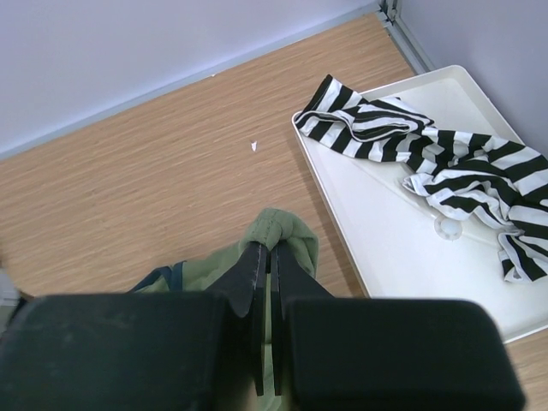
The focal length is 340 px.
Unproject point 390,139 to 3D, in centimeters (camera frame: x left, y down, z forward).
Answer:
(-16.1, -9.1, 46.9)

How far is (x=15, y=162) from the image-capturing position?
68.3 centimetres

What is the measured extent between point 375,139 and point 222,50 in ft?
1.223

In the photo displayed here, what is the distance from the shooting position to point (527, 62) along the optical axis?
0.402m

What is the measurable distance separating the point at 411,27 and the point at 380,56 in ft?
0.321

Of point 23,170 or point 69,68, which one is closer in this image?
point 69,68

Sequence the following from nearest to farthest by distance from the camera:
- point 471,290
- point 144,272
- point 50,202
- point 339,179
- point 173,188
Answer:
point 471,290 < point 339,179 < point 144,272 < point 173,188 < point 50,202

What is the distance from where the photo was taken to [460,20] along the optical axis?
48.9 cm

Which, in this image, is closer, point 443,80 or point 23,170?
point 443,80

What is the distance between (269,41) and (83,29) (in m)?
0.329

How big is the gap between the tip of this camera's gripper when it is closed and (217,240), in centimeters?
38.9

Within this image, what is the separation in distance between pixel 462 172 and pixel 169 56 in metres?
0.542

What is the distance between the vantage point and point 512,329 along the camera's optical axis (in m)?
0.391

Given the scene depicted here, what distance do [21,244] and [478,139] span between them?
749 mm

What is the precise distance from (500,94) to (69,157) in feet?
2.456

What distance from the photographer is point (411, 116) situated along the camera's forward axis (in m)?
0.455

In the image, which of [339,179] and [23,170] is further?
[23,170]

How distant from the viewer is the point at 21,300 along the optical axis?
0.265 m

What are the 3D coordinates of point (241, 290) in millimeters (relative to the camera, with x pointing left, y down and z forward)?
(9, 22, 86)

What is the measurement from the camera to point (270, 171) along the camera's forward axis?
1.815 feet

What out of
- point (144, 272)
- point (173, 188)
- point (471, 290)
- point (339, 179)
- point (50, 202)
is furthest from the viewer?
point (50, 202)

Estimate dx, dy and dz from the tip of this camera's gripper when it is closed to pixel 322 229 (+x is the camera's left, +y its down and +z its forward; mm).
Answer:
(-73, 19, 349)

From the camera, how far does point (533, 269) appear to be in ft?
1.315

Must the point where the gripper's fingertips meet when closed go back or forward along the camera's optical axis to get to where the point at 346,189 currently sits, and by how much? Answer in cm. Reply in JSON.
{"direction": "forward", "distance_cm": 33.3}

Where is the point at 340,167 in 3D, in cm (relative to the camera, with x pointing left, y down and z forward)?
(-9.6, -5.5, 49.3)

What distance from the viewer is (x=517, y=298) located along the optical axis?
40.0 centimetres

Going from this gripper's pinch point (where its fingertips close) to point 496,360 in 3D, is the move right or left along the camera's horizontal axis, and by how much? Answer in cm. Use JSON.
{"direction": "right", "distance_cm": 2.4}
